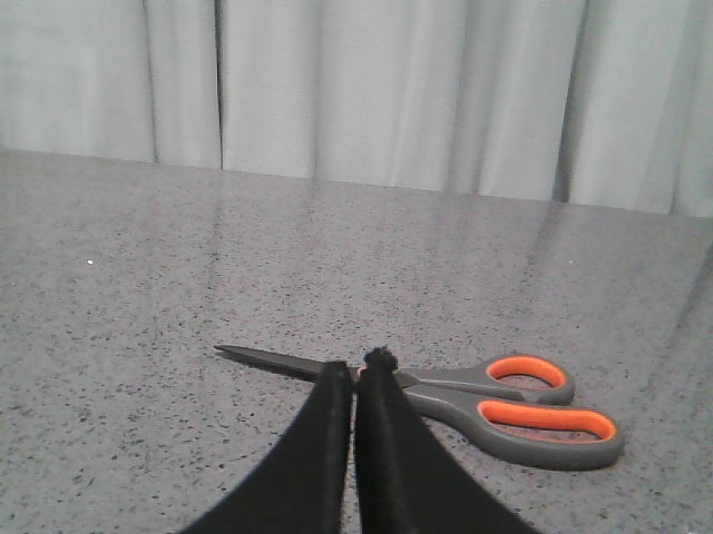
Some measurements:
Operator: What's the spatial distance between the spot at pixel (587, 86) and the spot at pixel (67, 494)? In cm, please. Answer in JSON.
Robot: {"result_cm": 64.0}
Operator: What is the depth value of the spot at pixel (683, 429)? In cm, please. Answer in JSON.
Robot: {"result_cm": 28.2}
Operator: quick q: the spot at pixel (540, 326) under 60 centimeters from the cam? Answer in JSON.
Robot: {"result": true}
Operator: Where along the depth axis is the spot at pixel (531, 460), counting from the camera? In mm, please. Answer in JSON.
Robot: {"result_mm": 242}
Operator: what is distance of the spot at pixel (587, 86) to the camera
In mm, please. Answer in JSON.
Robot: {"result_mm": 643}
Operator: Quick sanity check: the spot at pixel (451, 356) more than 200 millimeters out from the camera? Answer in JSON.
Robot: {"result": true}
